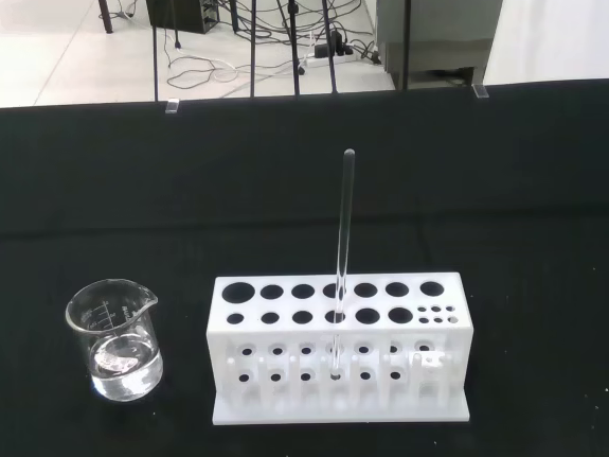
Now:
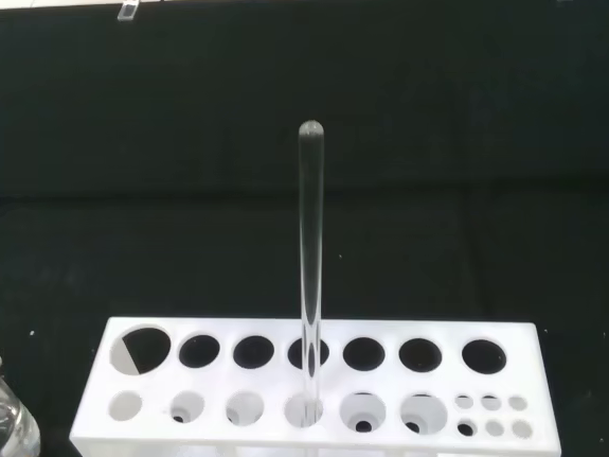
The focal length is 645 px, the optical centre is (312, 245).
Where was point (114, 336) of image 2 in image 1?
[221, 286]
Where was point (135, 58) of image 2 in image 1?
[183, 139]
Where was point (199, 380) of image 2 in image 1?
[274, 305]
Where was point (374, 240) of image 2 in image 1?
[362, 249]
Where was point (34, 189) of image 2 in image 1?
[127, 224]
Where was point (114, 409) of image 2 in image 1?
[228, 321]
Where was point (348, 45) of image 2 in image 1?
[335, 129]
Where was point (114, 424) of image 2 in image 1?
[231, 325]
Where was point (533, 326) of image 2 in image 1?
[458, 274]
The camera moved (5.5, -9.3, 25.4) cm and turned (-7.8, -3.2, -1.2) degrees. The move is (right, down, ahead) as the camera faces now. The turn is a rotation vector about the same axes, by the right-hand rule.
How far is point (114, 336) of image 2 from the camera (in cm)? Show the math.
Same point in image 1: (221, 286)
Lens distortion: small
Without the rotation = (221, 286) rotated by (7.8, 3.2, 1.2) degrees = (258, 197)
Shift in x = 258 - 114 = 144 px
Pixels from centre = 258 - 312 = -54 px
Depth = (focal length * move right - pixels from centre * move ahead) / shift = (645 * 5.5 - (-54) * 25.4) / 144 = (3547.5 - (-1371.6)) / 144 = 4919.1 / 144 = 34.2 cm
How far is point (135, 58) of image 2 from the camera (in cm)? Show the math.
Same point in image 1: (183, 139)
Lens distortion: small
Without the rotation = (183, 139) rotated by (7.8, 3.2, 1.2) degrees = (220, 45)
Shift in x = 220 - 135 = 85 px
Pixels from centre = 220 - 312 = -92 px
Depth = (focal length * move right - pixels from centre * move ahead) / shift = (645 * 5.5 - (-92) * 25.4) / 85 = (3547.5 - (-2336.8)) / 85 = 5884.3 / 85 = 69.2 cm
